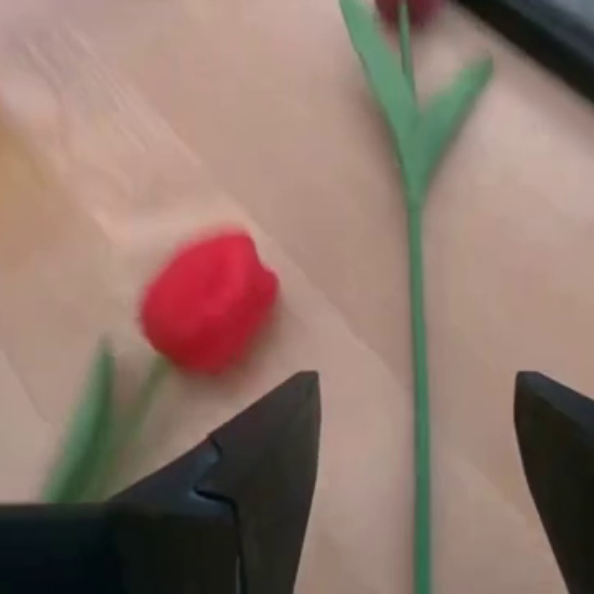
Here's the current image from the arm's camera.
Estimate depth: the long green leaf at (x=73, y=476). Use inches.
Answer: Approximately 5.6in
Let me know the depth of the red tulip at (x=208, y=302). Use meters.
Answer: Approximately 0.152m
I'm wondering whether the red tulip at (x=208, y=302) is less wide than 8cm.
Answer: Yes
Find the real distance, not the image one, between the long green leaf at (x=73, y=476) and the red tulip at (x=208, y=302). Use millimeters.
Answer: Approximately 58mm
